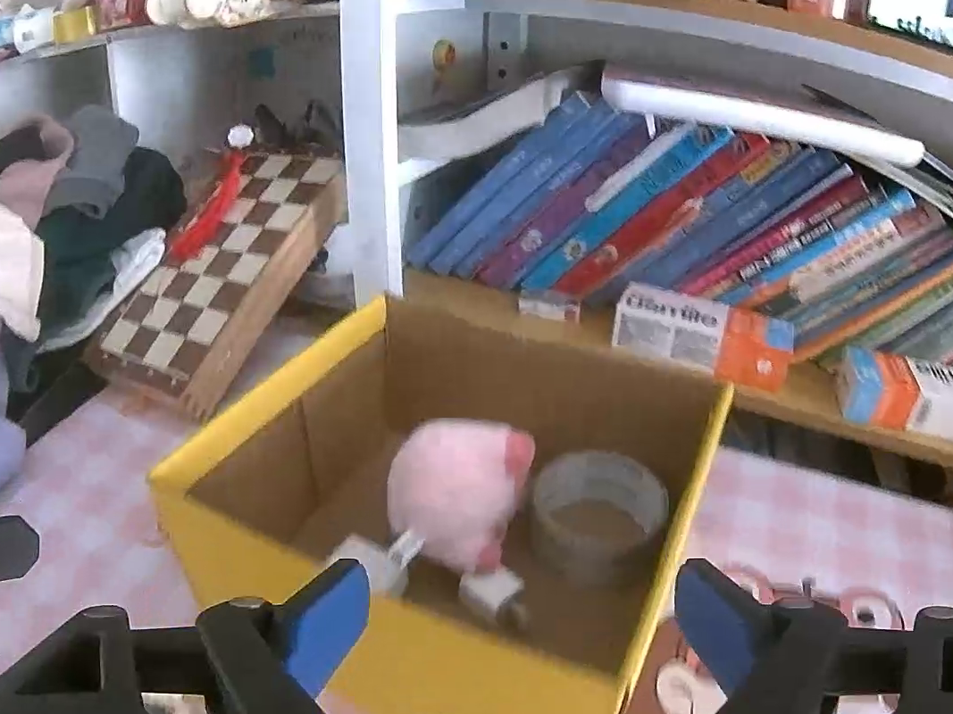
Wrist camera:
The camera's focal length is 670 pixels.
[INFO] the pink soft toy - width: 0.07 m
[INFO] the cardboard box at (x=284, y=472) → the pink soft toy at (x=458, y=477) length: 0.12 m
